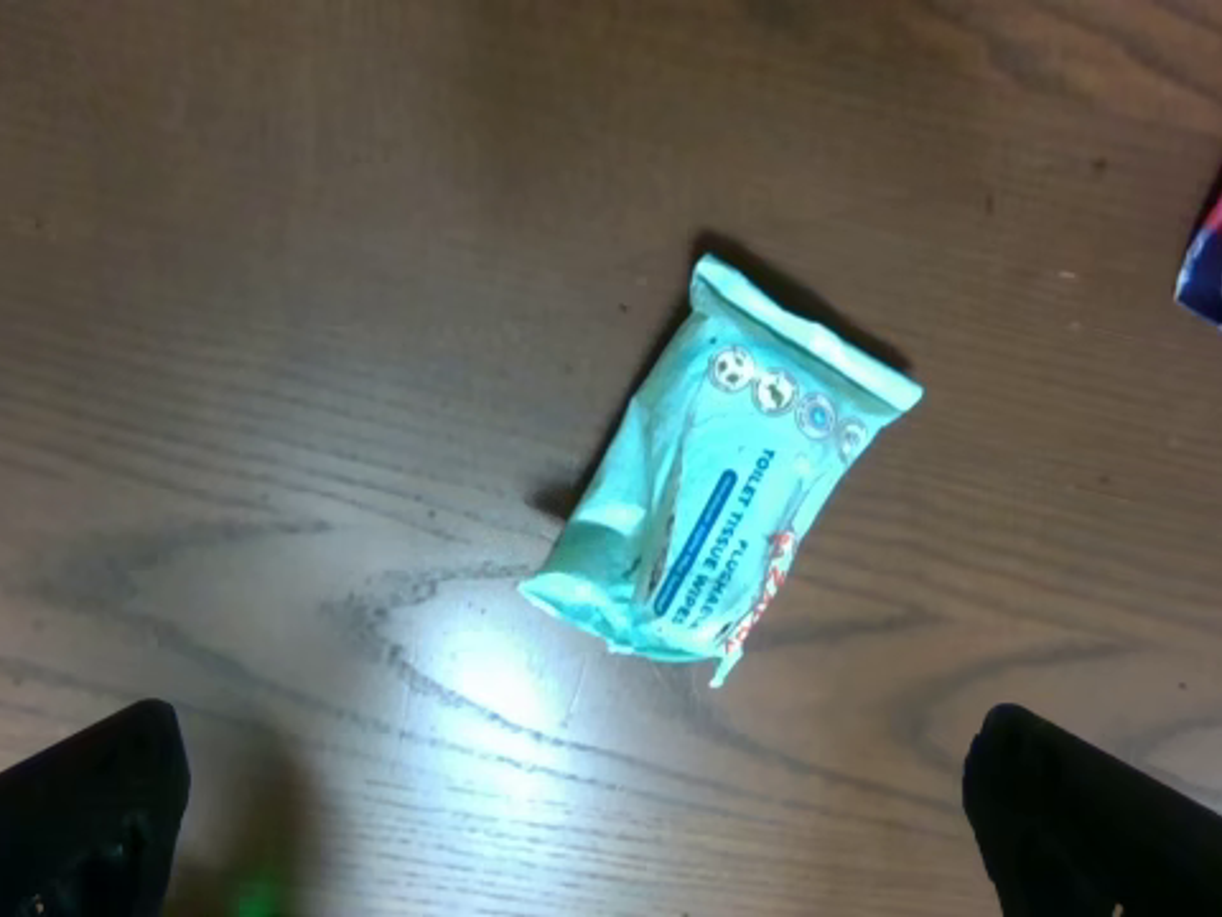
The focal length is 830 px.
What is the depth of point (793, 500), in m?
0.247
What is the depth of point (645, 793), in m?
0.317
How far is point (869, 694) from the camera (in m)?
0.312
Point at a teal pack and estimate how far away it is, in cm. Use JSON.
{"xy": [721, 469], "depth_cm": 24.7}
